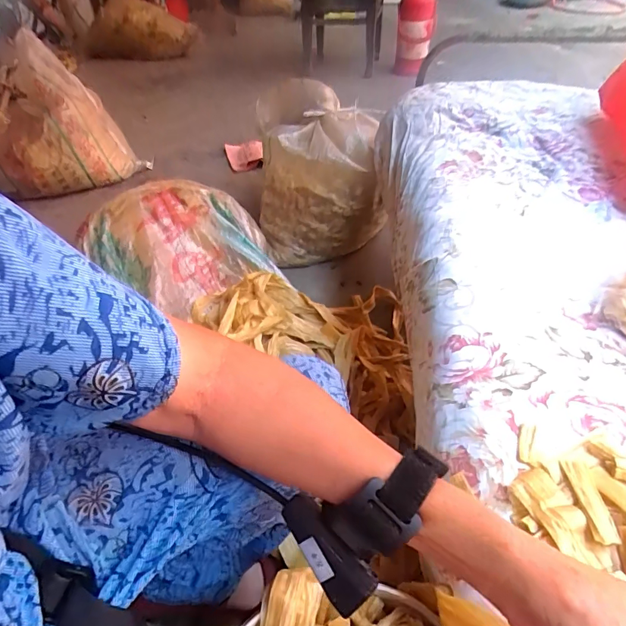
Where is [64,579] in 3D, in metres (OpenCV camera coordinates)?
(-0.166, 0.178, 0.282)

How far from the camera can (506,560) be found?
20.5 centimetres

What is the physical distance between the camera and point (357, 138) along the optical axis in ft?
3.29

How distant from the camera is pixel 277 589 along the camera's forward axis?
0.37 metres

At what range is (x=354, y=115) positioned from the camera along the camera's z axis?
3.463 ft

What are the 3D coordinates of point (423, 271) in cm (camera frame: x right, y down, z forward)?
(15.4, -5.8, 58.9)

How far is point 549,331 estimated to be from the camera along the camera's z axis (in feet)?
1.49

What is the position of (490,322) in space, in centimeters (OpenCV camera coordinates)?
(19.3, 1.0, 46.2)

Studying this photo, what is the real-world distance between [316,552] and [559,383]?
0.28 metres

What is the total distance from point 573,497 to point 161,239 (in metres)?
0.79

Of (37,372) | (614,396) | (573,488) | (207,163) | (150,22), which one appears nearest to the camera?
(37,372)

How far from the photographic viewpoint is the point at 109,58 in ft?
6.80

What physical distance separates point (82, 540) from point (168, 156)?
137.1cm

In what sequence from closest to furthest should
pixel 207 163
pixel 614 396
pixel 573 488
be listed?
pixel 573 488
pixel 614 396
pixel 207 163

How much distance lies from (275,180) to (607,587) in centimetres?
93.4

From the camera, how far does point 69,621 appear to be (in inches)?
10.85

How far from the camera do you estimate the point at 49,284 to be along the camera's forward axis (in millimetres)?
182

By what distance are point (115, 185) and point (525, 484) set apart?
1.42m

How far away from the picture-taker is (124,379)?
21.8cm

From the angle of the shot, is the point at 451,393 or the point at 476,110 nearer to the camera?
the point at 451,393

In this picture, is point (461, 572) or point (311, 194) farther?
point (311, 194)

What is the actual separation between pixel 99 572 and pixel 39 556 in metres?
0.04

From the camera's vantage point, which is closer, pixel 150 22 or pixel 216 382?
pixel 216 382
